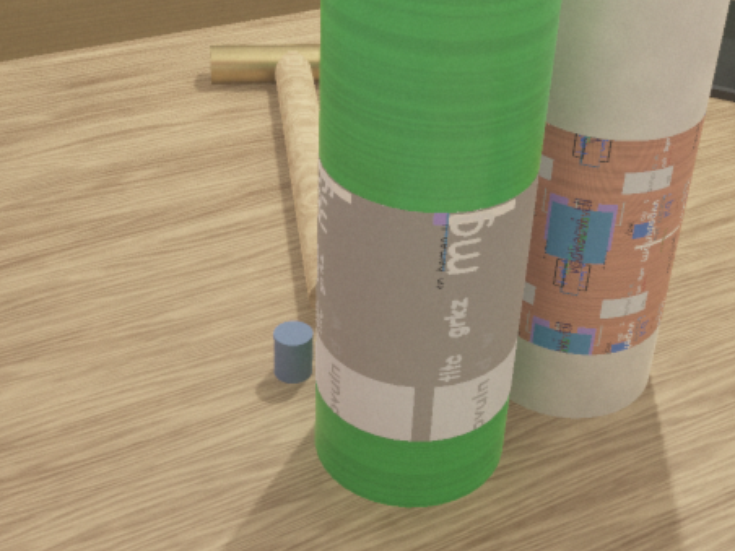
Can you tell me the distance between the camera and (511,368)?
536 millimetres

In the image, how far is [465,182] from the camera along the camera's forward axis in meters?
0.449

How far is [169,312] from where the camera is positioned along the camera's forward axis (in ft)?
2.142

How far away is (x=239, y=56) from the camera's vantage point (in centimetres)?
84.3

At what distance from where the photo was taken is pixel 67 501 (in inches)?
21.46

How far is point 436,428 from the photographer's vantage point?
0.519 metres

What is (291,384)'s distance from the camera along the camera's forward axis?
0.610m

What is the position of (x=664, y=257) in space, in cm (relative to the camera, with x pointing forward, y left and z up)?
(55.5, -13.5, 0.8)

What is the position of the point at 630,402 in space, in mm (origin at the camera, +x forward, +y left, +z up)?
(604, -130, -63)

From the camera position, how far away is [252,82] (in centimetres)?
85.4

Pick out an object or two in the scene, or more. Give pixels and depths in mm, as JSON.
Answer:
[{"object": "cap", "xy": [293, 351], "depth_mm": 598}, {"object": "bottle", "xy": [430, 148], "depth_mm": 439}]

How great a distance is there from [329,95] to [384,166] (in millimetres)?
34
